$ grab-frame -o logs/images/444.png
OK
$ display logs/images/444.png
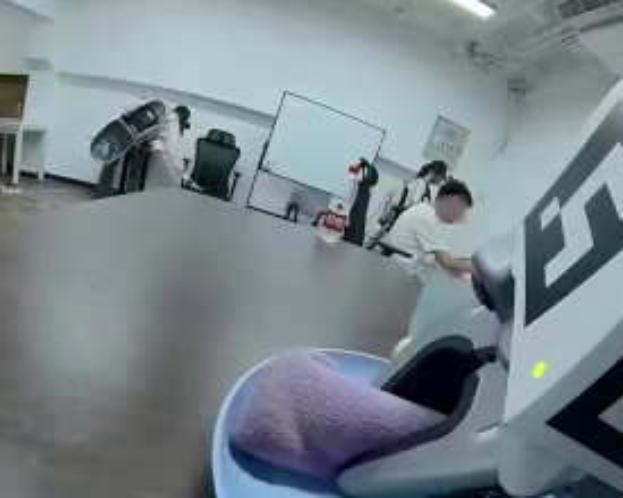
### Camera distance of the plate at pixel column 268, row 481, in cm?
13.7 centimeters

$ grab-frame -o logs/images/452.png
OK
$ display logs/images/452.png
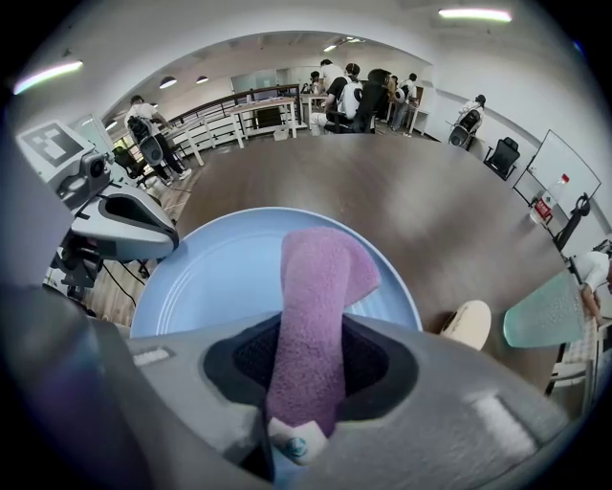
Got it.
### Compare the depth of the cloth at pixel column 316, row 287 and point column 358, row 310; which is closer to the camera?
The cloth at pixel column 316, row 287

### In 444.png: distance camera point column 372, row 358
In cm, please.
26.7 centimeters

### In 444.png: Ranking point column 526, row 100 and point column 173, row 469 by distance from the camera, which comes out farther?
Point column 526, row 100

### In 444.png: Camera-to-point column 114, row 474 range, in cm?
12.0 centimeters

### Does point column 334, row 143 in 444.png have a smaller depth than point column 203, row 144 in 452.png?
No

